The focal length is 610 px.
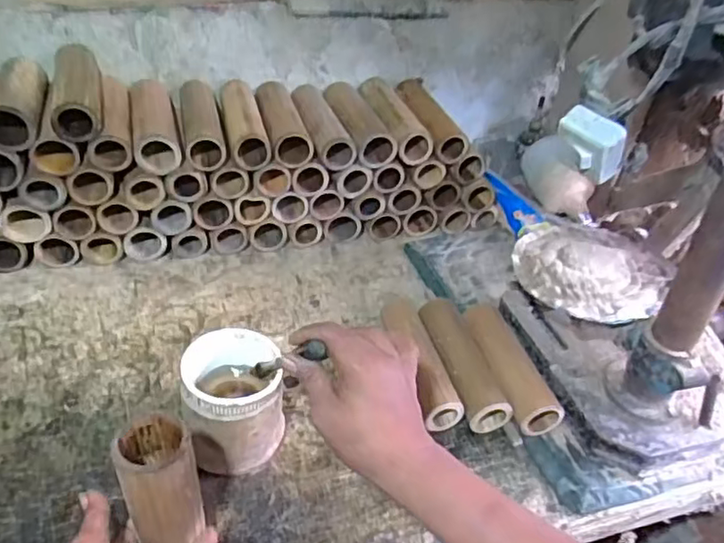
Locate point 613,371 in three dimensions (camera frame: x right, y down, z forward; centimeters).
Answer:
(29.3, 11.7, 70.6)

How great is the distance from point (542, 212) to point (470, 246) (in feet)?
0.51

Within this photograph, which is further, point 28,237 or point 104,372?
point 28,237

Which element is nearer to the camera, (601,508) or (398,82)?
(601,508)

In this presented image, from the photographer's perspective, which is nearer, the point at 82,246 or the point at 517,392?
the point at 517,392

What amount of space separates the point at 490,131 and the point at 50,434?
85.6cm

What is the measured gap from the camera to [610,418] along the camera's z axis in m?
0.67

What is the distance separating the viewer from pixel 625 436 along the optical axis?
654mm

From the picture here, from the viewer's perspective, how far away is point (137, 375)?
70.9 cm

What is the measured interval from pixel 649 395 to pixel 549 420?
0.364ft

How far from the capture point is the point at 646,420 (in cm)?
66.1

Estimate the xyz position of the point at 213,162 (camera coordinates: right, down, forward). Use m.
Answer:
(-0.195, -0.144, 0.797)

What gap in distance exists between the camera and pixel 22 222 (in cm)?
78.4

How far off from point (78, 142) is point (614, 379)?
69.9 cm

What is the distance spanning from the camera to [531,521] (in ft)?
1.32

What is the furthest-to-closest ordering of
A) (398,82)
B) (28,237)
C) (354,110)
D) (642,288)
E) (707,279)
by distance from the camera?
1. (398,82)
2. (354,110)
3. (28,237)
4. (642,288)
5. (707,279)

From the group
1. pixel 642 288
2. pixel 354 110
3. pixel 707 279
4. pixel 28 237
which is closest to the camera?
pixel 707 279

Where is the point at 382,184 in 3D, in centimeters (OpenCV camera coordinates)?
(3.0, -12.9, 90.0)

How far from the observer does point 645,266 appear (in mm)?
724

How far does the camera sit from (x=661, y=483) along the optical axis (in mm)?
641

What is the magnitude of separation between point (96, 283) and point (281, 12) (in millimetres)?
471

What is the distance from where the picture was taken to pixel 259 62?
91.2 centimetres

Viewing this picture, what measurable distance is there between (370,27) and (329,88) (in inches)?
4.43
